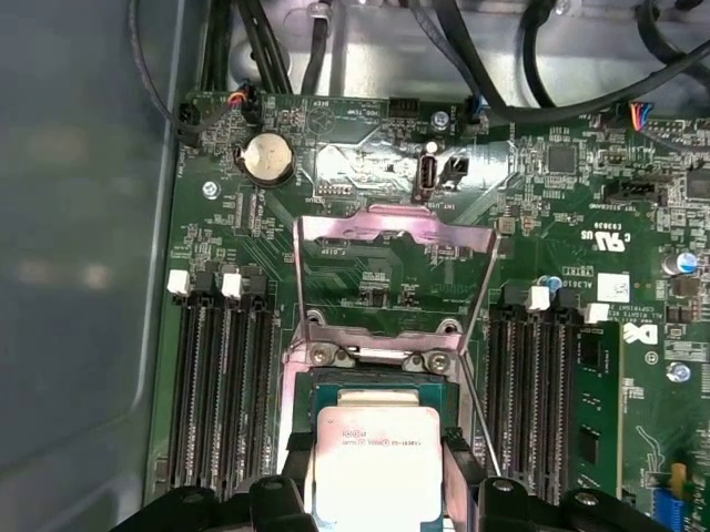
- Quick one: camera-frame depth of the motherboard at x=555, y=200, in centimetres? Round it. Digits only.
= 18
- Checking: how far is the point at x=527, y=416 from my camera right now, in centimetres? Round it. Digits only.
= 17
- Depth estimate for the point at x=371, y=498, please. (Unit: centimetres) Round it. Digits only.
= 15
